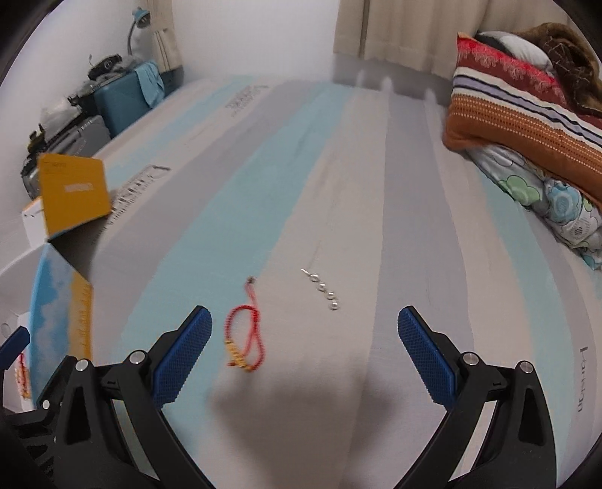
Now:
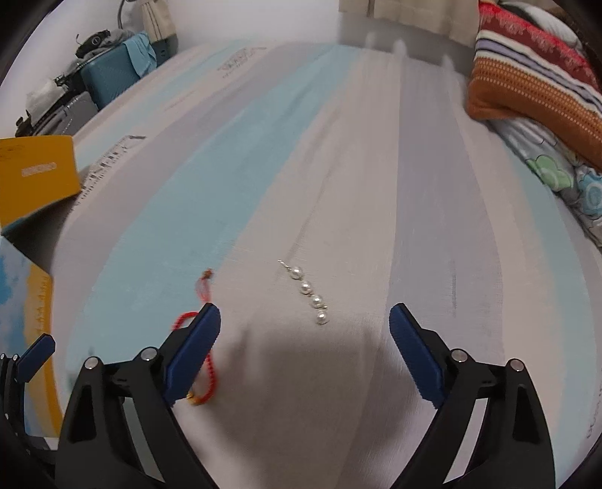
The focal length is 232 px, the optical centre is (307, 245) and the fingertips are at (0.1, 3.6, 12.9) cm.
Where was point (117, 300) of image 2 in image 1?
[171, 303]
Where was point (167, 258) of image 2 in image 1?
[215, 270]
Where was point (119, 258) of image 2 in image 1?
[168, 270]
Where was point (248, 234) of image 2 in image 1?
[277, 252]
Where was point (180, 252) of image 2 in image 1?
[226, 265]
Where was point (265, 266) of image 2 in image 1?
[292, 273]
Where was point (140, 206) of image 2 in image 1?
[181, 229]
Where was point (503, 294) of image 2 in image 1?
[470, 291]
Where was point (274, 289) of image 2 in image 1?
[299, 289]
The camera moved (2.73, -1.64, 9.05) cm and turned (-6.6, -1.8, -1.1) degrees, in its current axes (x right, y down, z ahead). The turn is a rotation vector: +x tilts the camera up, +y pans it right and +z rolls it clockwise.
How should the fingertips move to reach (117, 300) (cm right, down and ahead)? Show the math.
In image 1: (171, 303)
Lens distortion: too large to triangulate
Estimated depth ≈ 17.3 cm
Right of the camera ≈ -19.5 cm
Down from the camera ≈ 5.6 cm
From the fingertips = (right, down, depth) − fingertips = (-19.5, 5.6, 17.3) − (0.1, 3.6, 12.9) = (-19.6, 2.0, 4.4) cm
Is that point where the fingertips would close? no
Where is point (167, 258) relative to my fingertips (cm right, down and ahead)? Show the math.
In image 1: (215, 270)
Lens distortion: too large to triangulate
Estimated depth ≈ 20.3 cm
Right of the camera ≈ -14.1 cm
Down from the camera ≈ 1.3 cm
From the fingertips = (right, down, depth) − fingertips = (-14.1, 1.3, 20.3) − (0.1, 3.6, 12.9) = (-14.2, -2.3, 7.4) cm
Is that point where the fingertips would close? no
